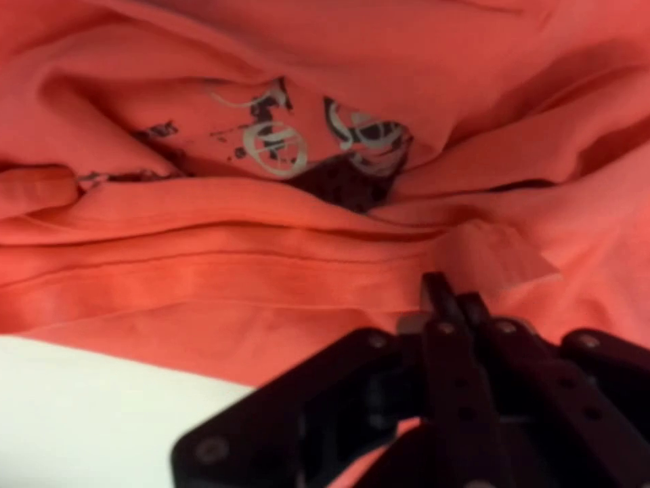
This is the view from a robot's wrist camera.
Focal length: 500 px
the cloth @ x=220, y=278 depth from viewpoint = 20 centimetres
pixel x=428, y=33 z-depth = 15 centimetres
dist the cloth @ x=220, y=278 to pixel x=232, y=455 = 12 centimetres
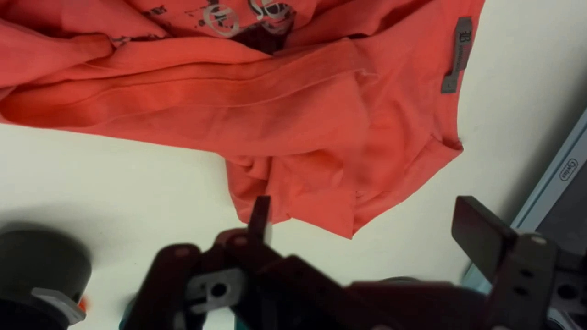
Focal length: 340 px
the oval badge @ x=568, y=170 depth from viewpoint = 34 centimetres
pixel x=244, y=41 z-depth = 25 centimetres
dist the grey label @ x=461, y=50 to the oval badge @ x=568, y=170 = 18 centimetres
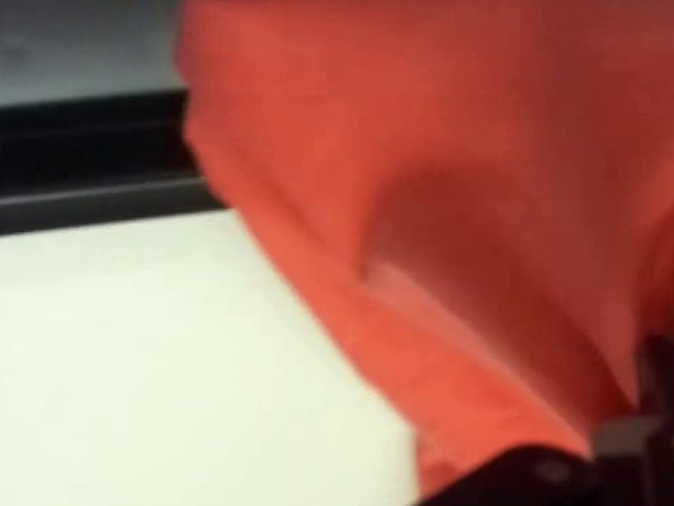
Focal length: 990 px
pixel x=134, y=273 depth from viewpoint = 31 centimetres
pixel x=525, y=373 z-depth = 16 centimetres
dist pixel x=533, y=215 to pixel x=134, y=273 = 17 centimetres
